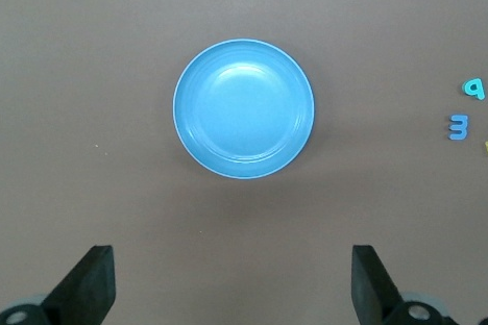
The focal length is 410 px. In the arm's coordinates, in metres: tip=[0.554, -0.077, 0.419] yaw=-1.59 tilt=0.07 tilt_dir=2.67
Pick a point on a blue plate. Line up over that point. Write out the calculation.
Blue plate: at (243, 102)
Spot straight below the gripper: (261, 101)
Error right in the image: about -0.026 m
Error up in the image: about -0.001 m
Image right, in the arm's axes = (cos(yaw), sin(yaw)) = (cos(-1.59), sin(-1.59)) = (-0.019, -1.000)
Image up, in the arm's axes = (-sin(yaw), cos(yaw)) = (1.000, -0.019)
Move = error right * image right + error up * image up = -0.026 * (-0.019, -1.000) + (-0.001) * (1.000, -0.019) = (-0.001, 0.026) m
Goal = tip + move = (0.554, -0.077) + (-0.001, 0.026) = (0.553, -0.051) m
Length of the move = sqrt((-0.001)^2 + 0.026^2) = 0.026 m
Already lined up (within 0.02 m)? 0.026 >= 0.02, so no
